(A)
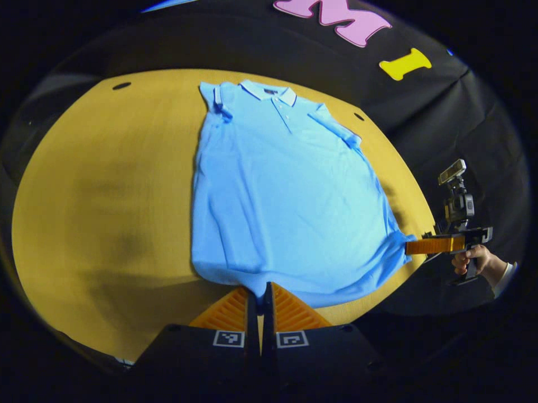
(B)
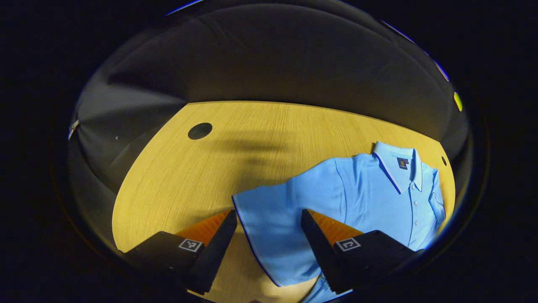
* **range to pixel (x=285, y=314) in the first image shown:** 88 mm.
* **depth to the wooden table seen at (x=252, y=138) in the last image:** 212 mm.
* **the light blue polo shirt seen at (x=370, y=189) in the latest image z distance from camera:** 147 mm.
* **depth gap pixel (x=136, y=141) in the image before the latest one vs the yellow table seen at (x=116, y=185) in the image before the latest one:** 40 mm.
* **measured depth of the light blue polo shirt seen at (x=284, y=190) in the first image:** 246 mm.
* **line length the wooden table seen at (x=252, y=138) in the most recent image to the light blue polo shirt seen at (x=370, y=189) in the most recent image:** 198 mm.
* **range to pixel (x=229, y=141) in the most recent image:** 209 mm.
